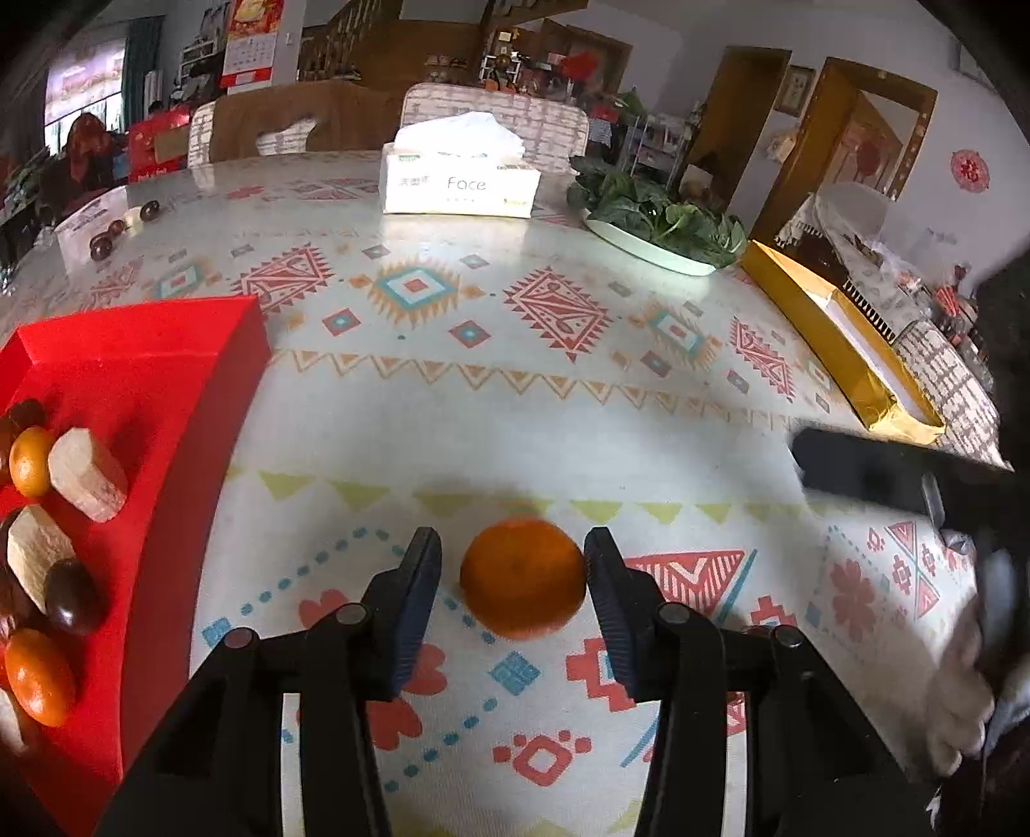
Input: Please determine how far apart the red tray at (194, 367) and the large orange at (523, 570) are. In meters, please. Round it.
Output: 0.18
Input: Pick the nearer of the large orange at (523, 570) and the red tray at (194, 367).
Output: large orange
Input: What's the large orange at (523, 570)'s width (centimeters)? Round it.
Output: 3
